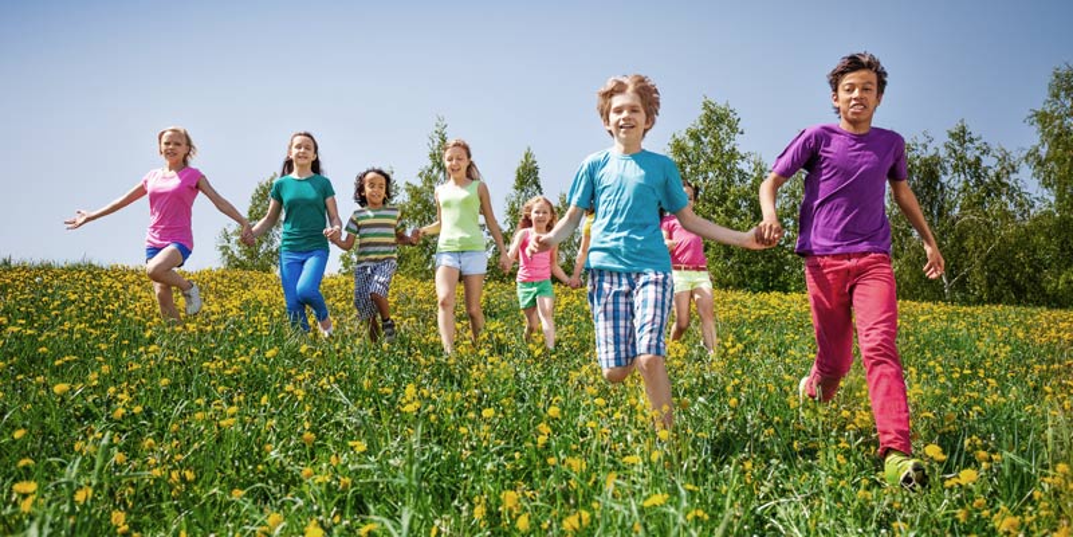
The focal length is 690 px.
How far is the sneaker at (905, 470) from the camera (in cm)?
315.8
